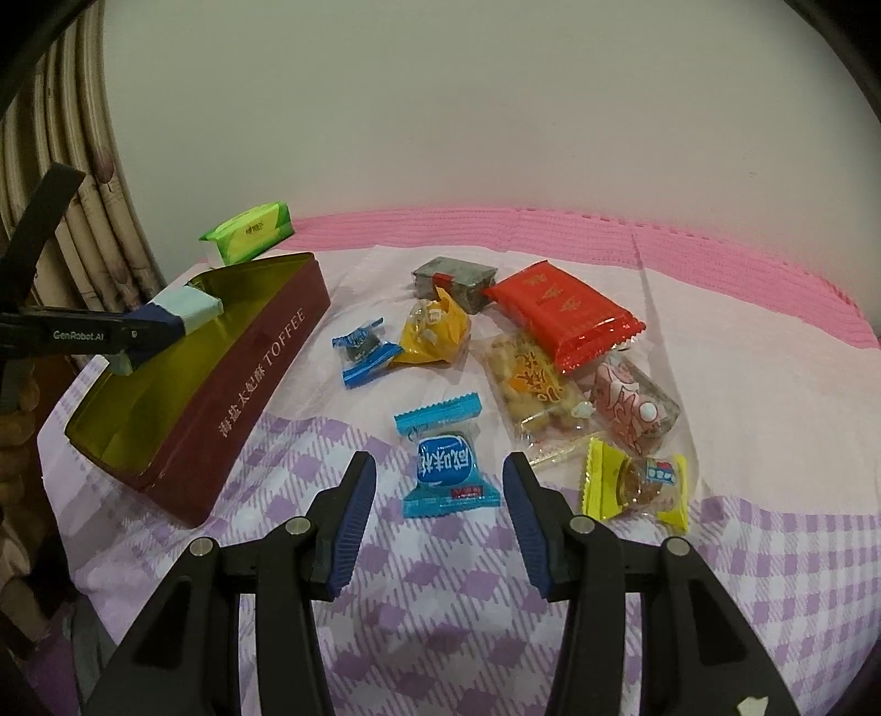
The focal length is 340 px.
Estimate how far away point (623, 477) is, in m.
0.131
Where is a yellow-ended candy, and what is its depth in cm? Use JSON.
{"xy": [641, 479], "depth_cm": 12.6}
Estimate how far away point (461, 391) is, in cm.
20.2
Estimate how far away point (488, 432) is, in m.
0.179
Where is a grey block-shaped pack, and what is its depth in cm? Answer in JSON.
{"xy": [454, 282], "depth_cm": 25.1}
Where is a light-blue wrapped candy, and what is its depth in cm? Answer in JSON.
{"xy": [446, 469], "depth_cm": 14.4}
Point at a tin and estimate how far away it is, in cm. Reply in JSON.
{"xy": [241, 379], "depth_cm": 18.7}
